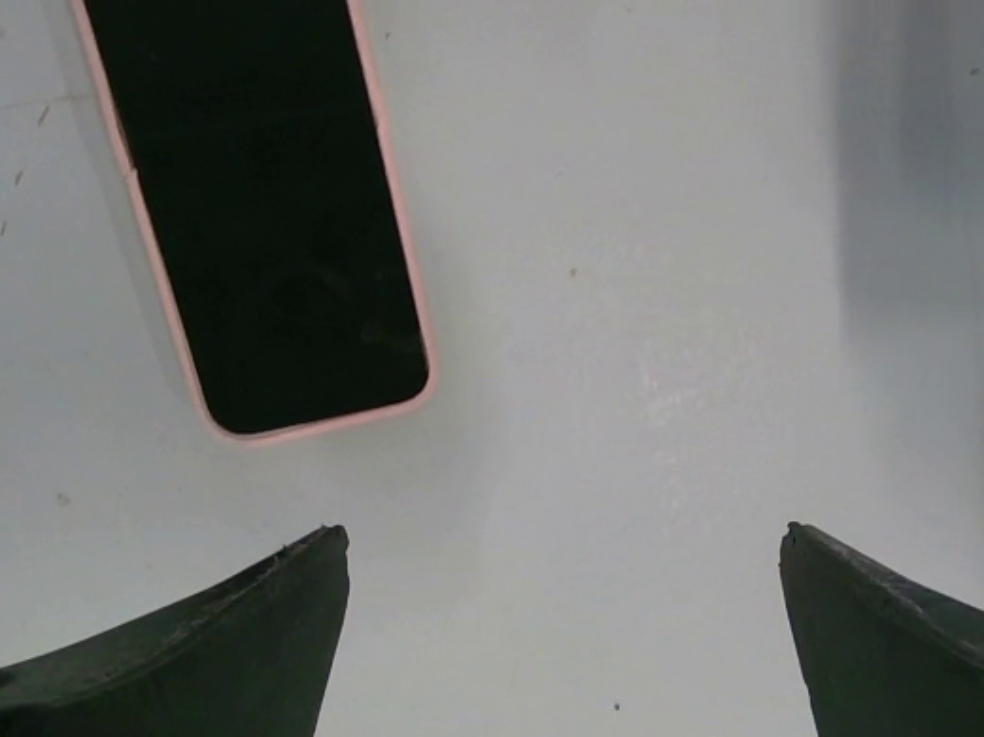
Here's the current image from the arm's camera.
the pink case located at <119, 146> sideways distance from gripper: 13 centimeters to the left
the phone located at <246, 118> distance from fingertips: 16 centimeters
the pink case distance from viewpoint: 21 centimeters
